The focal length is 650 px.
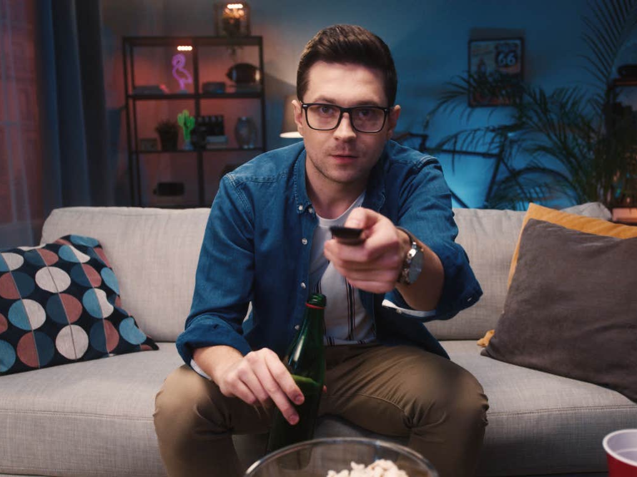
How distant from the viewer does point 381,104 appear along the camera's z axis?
124 centimetres

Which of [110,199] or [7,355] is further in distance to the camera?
[110,199]

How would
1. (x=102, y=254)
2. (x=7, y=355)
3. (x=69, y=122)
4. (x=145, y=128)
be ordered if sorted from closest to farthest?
(x=7, y=355)
(x=102, y=254)
(x=69, y=122)
(x=145, y=128)

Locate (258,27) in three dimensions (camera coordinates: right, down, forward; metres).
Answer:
(-0.46, -1.62, 5.03)

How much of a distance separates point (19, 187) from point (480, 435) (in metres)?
2.78

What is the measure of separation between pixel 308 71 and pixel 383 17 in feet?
13.0

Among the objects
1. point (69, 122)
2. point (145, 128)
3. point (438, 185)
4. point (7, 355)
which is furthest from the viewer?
point (145, 128)

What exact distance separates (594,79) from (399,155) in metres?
3.96

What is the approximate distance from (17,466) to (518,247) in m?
1.39

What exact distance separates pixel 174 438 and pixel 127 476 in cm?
39

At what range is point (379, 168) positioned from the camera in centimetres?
140

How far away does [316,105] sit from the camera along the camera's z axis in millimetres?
1234

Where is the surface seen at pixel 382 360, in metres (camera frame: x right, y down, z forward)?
(0.13, 0.26, 1.36)

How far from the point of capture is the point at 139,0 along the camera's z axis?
187 inches

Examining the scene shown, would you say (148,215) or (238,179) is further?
(148,215)

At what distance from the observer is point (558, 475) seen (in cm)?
146

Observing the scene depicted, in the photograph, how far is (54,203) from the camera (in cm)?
350

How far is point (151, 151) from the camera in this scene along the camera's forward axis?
175 inches

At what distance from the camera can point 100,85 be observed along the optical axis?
3956 mm

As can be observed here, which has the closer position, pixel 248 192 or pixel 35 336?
pixel 248 192

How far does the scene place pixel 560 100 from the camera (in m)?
3.95

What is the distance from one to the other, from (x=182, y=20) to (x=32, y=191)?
2.21 m

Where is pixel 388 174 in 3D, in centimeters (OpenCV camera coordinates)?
(15, -14, 141)
